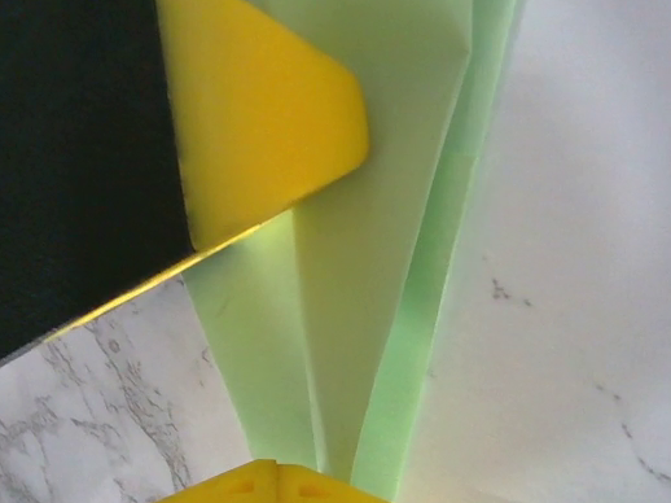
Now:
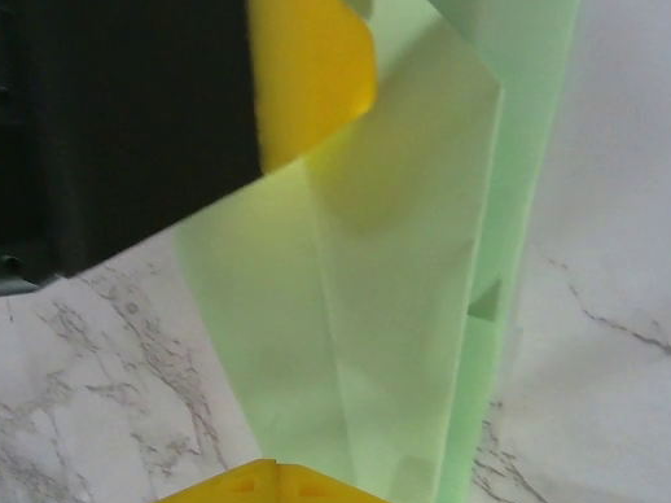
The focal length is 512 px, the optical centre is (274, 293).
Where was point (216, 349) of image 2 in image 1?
[197, 409]
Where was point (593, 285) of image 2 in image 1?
[657, 429]
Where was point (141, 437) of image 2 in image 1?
[123, 484]
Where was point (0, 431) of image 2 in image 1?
out of view
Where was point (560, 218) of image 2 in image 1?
[616, 331]
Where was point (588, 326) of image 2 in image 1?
[646, 480]
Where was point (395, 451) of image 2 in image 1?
out of view
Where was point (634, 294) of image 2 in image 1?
out of view
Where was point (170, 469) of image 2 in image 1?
out of view
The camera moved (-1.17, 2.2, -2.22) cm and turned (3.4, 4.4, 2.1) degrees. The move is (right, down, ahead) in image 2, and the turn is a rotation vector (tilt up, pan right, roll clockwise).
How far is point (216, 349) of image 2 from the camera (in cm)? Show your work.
Match in image 1: (197, 409)
Lens distortion: small
Corrected for the turn = (197, 409) rotated by (-3.4, -4.4, -2.1) degrees = (160, 447)
Parallax in y = 447 - 349 = 98 px
Pixels from centre = 447 - 293 = 154 px
Depth = (focal length * move down - pixels from centre * move ahead) / parallax = (512 * 2.2 - 154 * (-2.22)) / 98 = (1126.4 - (-341.88)) / 98 = 1468.28 / 98 = 15.0 cm
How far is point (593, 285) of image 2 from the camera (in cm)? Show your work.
Match in image 1: (657, 429)
Lens distortion: small
Corrected for the turn = (657, 429) rotated by (-3.4, -4.4, -2.1) degrees = (609, 441)
Parallax in y = 441 - 285 = 156 px
Pixels from centre = 441 - 293 = 148 px
Depth = (focal length * move down - pixels from centre * move ahead) / parallax = (512 * 2.2 - 148 * (-2.22)) / 156 = (1126.4 - (-328.56)) / 156 = 1454.96 / 156 = 9.3 cm
